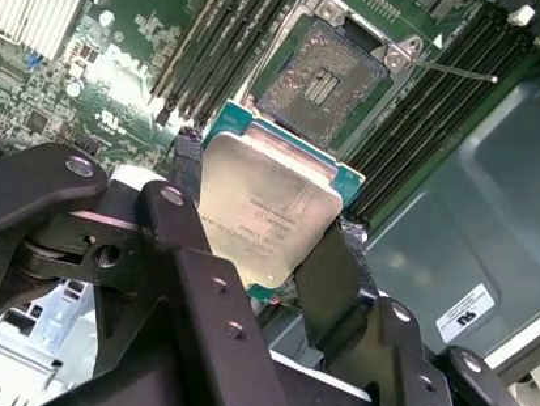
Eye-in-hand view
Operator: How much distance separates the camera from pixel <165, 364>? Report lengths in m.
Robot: 0.072 m
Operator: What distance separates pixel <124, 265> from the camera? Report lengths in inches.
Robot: 4.0 in
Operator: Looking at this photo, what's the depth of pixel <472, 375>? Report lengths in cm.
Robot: 11.1 cm
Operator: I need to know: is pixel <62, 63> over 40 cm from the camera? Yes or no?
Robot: no
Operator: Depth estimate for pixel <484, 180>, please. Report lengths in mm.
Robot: 297 mm
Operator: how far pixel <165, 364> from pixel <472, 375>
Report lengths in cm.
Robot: 7.1 cm
